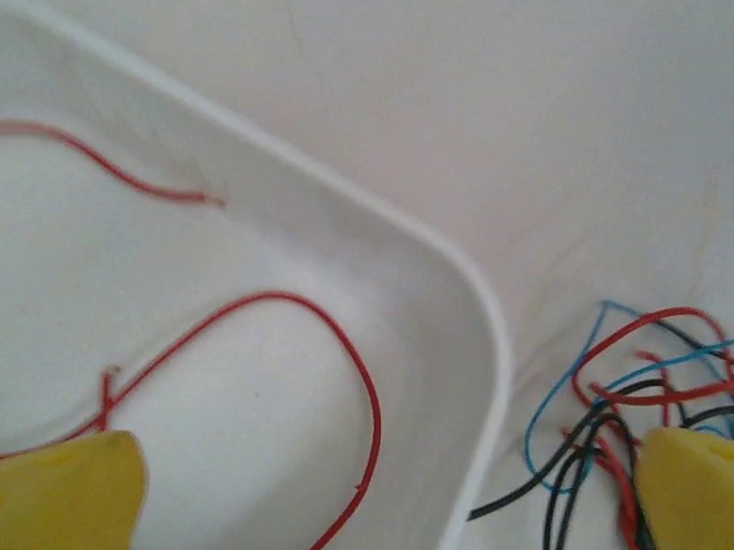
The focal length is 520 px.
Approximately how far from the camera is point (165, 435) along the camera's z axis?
0.670ft

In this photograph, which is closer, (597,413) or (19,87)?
(19,87)

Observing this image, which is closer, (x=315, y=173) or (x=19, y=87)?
(x=315, y=173)

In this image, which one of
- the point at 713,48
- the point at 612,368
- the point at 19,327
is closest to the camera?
the point at 19,327

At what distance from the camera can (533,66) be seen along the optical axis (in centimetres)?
29.1

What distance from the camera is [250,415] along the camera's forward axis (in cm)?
21.3

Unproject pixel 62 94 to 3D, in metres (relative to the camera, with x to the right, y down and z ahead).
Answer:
(-0.122, -0.073, 0.209)

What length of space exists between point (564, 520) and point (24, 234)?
0.824 ft

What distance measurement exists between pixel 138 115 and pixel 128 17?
0.079 meters

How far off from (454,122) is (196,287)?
0.154m

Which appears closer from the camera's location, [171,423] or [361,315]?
[171,423]

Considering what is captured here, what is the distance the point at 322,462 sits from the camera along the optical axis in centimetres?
21.4

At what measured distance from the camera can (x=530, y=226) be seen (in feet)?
0.869

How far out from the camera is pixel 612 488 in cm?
23.9

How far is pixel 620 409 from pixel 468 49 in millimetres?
205

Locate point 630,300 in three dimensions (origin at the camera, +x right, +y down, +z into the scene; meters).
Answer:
(0.137, 0.013, 0.266)

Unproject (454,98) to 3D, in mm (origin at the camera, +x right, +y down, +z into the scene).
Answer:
(47, -94, 275)

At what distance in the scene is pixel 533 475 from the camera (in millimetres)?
233

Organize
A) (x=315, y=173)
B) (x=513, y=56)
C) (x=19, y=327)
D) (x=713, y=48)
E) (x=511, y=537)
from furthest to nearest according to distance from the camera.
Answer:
(x=713, y=48) > (x=513, y=56) > (x=511, y=537) > (x=19, y=327) > (x=315, y=173)

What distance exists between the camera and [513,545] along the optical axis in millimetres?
224

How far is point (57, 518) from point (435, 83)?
10.06 inches

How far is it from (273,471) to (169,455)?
0.040 metres

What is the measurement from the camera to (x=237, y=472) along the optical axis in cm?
20.7
